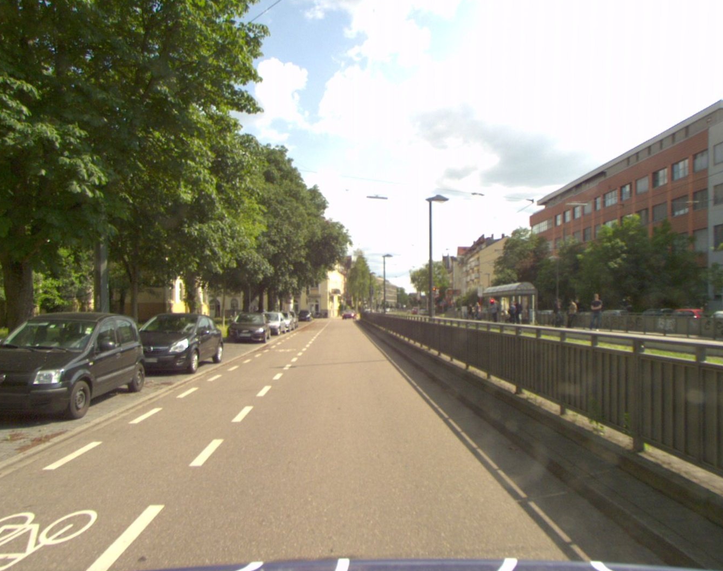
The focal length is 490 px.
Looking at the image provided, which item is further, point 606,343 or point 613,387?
point 606,343

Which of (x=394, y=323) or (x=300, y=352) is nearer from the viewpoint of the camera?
(x=300, y=352)

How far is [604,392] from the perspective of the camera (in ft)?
15.2

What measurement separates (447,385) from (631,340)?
45.8 feet

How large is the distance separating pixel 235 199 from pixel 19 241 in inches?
400

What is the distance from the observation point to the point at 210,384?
11.0 m

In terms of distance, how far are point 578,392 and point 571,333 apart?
21.7m

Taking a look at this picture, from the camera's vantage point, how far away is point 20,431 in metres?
6.67

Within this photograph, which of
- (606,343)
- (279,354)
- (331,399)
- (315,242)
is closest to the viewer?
(331,399)

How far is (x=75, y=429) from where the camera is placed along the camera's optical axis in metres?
6.83

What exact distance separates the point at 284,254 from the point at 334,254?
413cm

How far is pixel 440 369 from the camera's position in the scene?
11428mm

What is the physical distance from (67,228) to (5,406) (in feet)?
21.0

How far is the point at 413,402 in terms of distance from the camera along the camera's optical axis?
27.7ft

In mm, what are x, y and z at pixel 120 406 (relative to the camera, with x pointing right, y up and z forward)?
(-4214, -2119, 8326)

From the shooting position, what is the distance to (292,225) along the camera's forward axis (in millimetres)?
40035

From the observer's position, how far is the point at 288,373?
41.9 ft

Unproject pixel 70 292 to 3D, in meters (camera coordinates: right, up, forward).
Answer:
(-23.85, -0.64, 39.55)

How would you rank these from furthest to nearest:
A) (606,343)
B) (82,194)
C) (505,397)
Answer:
1. (606,343)
2. (82,194)
3. (505,397)

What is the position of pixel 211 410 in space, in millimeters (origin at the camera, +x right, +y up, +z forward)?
(-2530, -2117, 8095)

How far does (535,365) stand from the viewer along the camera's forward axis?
245 inches

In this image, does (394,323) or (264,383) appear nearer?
(264,383)

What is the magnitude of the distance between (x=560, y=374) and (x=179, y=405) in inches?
252
